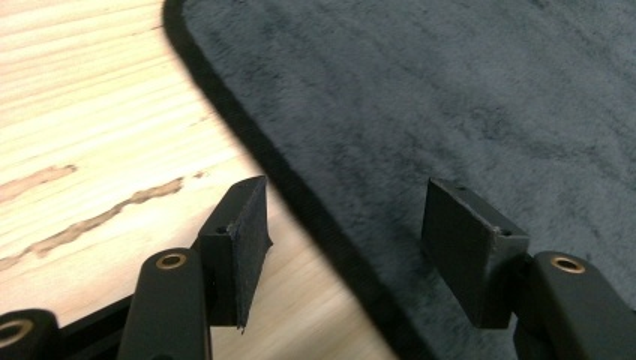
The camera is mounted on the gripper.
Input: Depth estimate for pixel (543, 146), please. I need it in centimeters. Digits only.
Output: 14.1
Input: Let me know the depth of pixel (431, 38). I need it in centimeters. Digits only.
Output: 16.6
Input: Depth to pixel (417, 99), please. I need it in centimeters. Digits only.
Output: 14.6
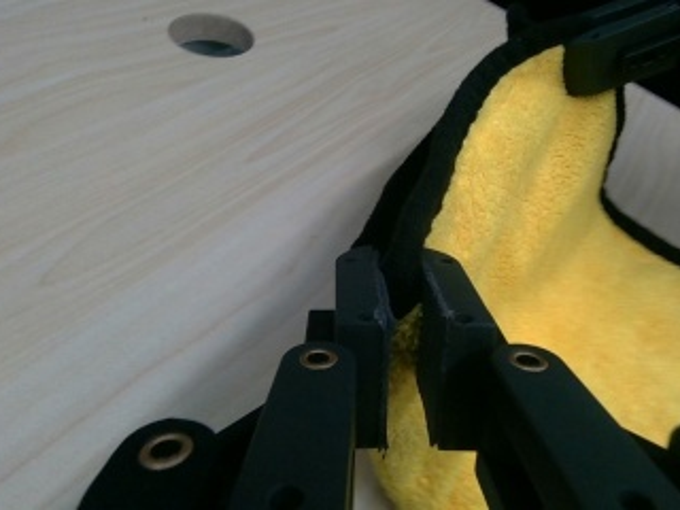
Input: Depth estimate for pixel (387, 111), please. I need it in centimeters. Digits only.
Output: 27.2
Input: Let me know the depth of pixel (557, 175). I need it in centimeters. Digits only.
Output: 18.3
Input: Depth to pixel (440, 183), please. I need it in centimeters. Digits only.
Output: 12.0
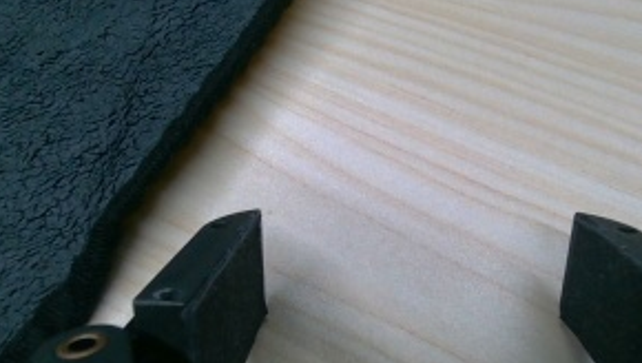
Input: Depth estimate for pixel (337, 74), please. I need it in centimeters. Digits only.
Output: 14.5
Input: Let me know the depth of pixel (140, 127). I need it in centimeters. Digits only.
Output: 13.5
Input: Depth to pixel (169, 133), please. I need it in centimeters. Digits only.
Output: 12.7
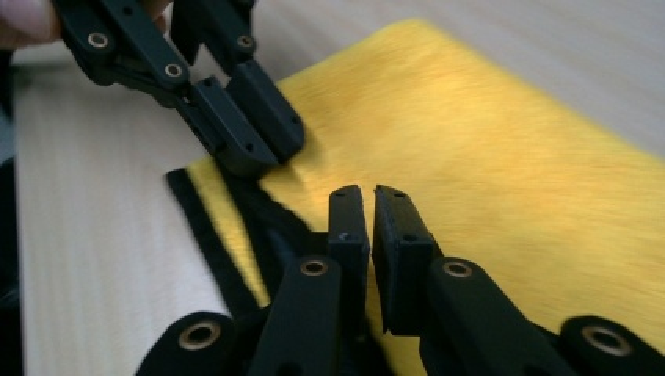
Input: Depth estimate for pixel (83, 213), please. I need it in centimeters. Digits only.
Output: 16.9
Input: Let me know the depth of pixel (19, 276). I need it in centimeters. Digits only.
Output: 15.4
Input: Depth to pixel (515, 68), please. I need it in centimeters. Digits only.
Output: 17.7
